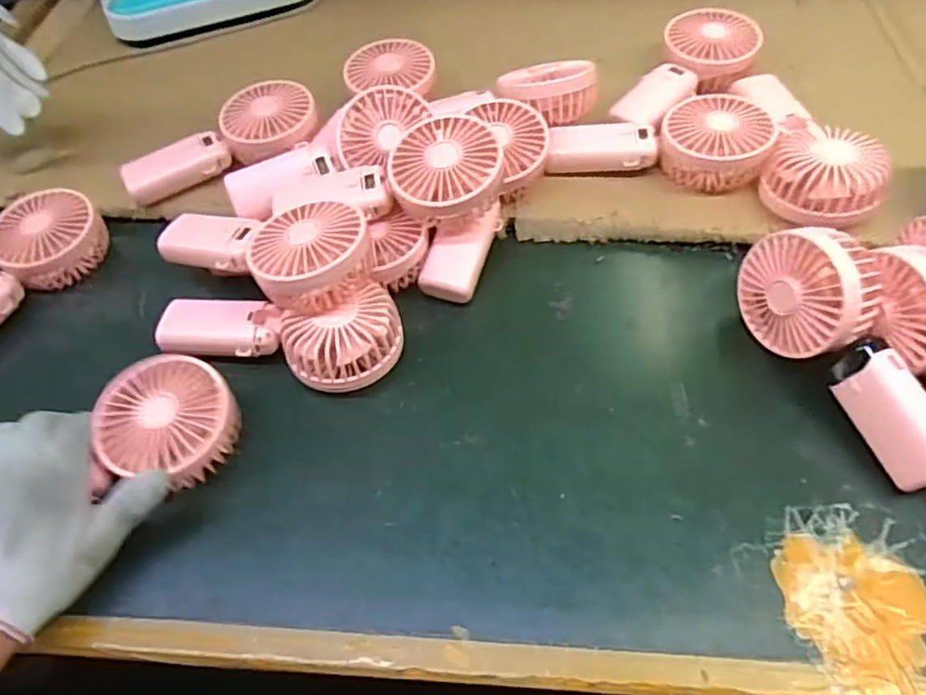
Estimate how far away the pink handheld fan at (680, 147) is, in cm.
54.3
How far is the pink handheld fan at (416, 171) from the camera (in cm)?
50.2
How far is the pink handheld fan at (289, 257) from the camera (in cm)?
47.5
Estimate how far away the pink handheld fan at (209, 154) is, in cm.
58.1
